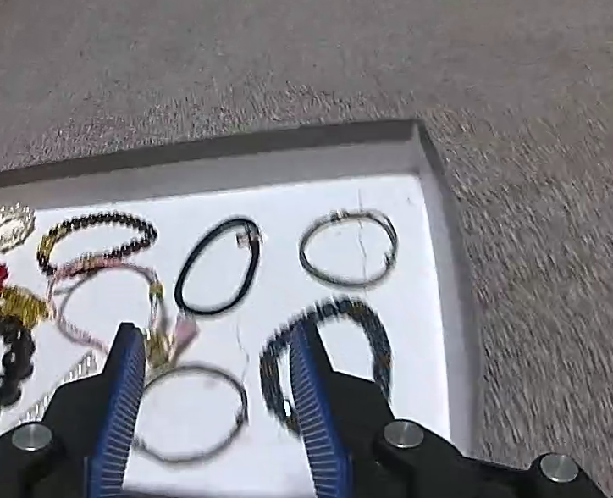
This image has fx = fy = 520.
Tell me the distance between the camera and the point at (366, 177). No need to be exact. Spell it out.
Twenty-eight centimetres

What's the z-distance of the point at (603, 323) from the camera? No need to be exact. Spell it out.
Twenty centimetres

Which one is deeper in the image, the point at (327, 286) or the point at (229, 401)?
The point at (327, 286)

